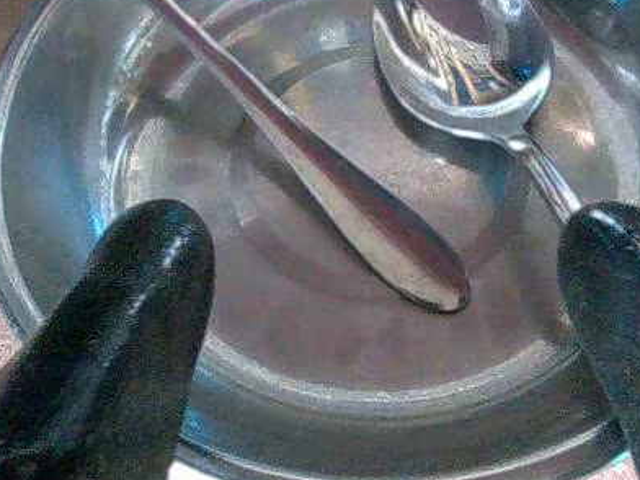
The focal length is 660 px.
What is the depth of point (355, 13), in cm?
17.8
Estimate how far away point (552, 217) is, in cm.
14.9
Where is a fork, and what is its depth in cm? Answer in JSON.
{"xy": [301, 149], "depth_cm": 15.1}
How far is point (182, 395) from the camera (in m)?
0.090
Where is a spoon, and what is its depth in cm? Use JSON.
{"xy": [466, 38], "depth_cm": 16.1}
